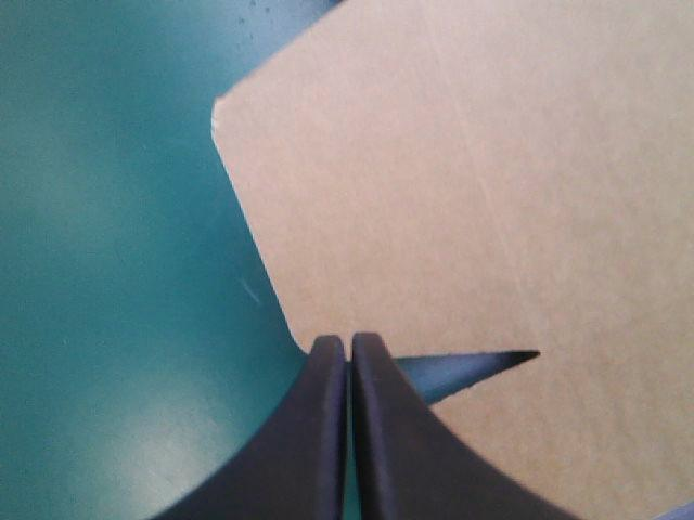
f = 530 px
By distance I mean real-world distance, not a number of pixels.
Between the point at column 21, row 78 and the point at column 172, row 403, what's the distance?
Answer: 203 mm
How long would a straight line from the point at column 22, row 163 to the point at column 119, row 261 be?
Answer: 83 mm
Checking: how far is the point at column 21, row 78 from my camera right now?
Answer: 307 mm
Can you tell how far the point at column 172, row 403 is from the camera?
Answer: 265 mm
